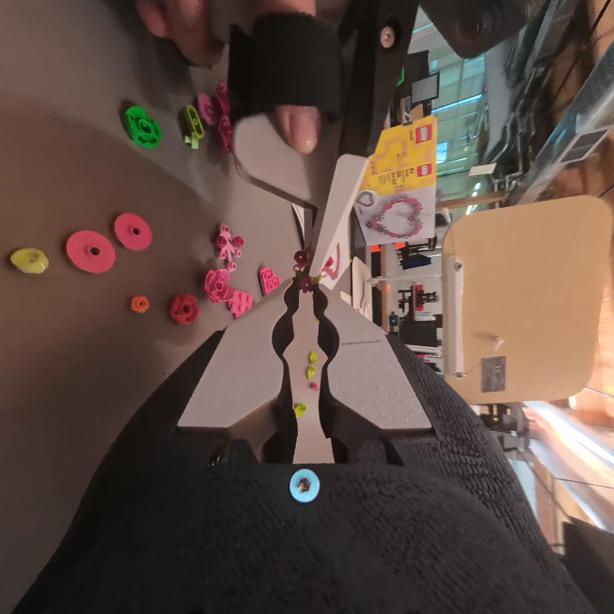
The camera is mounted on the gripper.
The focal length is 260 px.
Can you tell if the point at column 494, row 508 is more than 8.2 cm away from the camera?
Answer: No
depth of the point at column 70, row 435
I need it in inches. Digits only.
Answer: 3.7
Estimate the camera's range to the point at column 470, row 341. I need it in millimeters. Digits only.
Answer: 450
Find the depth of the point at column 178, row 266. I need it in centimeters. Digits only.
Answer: 13.8
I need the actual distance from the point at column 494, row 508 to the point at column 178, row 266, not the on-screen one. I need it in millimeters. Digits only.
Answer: 150
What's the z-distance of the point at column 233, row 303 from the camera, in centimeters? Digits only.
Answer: 17.0
